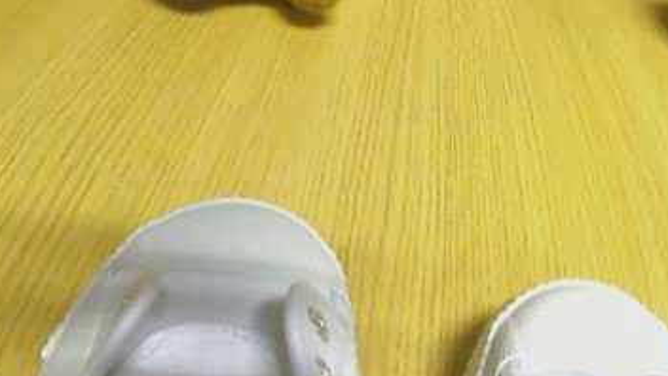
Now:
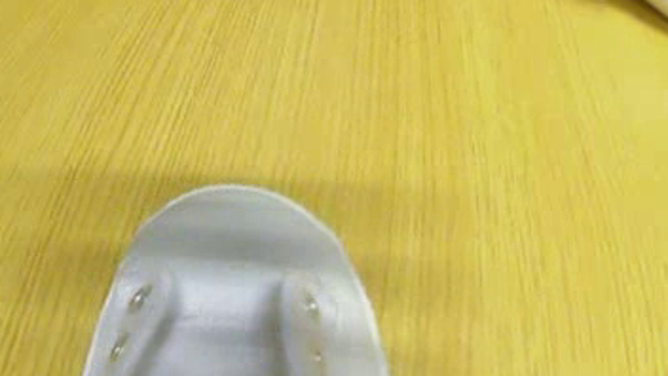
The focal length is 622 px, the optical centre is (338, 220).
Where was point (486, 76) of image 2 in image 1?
out of view
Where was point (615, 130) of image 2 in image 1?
out of view
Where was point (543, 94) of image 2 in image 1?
out of view
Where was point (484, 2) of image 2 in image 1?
[657, 99]
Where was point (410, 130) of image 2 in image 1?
[641, 224]
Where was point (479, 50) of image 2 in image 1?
out of view
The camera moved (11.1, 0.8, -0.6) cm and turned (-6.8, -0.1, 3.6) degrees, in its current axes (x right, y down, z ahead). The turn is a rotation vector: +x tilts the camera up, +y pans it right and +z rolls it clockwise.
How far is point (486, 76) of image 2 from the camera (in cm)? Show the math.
In image 1: out of view, so can't triangulate
Depth by eye: about 30.8 cm
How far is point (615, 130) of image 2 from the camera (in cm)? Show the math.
In image 1: out of view, so can't triangulate
Depth by eye: about 29.7 cm
